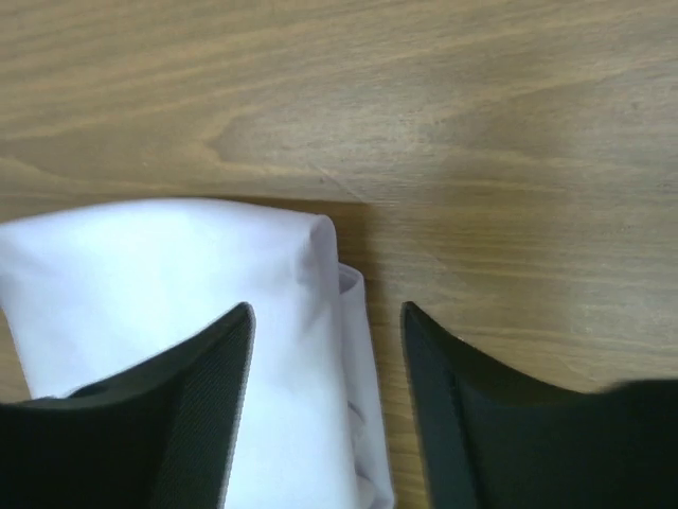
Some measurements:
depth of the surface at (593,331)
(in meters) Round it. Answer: about 0.17 meters
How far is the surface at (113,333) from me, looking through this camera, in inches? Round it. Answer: about 10 inches
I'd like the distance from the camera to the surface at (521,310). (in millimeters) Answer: about 175 millimeters
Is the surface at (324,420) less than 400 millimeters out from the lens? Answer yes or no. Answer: yes
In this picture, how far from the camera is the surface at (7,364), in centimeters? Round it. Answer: about 36 centimeters
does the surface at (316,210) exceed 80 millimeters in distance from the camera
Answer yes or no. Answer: yes
